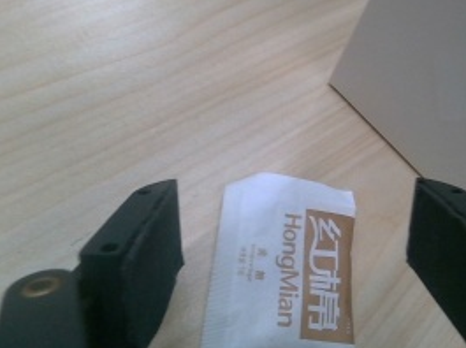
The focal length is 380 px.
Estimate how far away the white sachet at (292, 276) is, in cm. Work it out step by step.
Actual size ≈ 4.7 cm
Edges: (212, 273), (349, 279)
Apparent size = √((349 − 212)² + (279 − 273)²) = 137 px
Depth = focal length × actual size / apparent size = 380 × 4.7 / 137 = 13.0 cm
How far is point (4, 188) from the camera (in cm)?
12.7
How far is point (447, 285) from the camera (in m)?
0.08
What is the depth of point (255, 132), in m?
0.16
